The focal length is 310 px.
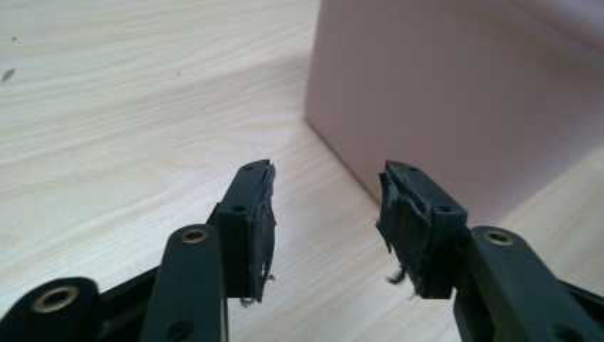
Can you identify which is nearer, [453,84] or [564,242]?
[453,84]

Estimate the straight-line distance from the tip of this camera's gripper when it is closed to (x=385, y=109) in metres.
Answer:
0.07

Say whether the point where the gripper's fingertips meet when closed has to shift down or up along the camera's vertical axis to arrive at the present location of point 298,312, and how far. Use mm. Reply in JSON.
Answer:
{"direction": "down", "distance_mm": 62}

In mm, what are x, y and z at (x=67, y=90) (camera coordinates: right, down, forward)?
(-172, -59, 225)

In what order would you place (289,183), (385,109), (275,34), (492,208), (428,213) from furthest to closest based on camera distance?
(275,34), (289,183), (385,109), (492,208), (428,213)

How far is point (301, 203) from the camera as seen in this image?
19.2cm

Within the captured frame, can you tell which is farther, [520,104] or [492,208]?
[492,208]

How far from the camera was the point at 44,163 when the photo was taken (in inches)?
7.25

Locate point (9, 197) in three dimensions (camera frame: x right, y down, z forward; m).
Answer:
(-0.160, 0.014, 0.168)

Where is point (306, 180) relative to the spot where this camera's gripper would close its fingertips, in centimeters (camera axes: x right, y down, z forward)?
(-0.6, -0.1, 9.0)

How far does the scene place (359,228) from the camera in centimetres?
18.7

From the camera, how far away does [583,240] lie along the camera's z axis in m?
0.21

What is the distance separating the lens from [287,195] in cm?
19.4

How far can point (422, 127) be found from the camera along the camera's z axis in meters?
0.15

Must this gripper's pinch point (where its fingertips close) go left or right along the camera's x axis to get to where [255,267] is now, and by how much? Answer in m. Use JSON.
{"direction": "left", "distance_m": 0.021}

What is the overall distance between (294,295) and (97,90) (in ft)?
0.68

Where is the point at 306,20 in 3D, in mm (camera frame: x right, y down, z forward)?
(6, -168, 344)

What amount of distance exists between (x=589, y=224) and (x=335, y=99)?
0.20 m

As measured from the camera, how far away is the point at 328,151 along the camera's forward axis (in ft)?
0.73

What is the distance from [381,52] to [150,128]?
0.16 meters

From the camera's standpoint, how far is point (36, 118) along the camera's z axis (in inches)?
8.05

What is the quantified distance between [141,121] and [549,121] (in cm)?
22.6

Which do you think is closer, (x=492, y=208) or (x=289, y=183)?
(x=492, y=208)

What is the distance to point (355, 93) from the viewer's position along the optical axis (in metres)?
0.18

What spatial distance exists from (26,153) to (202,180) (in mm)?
108

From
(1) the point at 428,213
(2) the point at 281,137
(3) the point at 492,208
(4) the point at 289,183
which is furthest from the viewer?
(2) the point at 281,137

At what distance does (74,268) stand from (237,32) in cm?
24.9
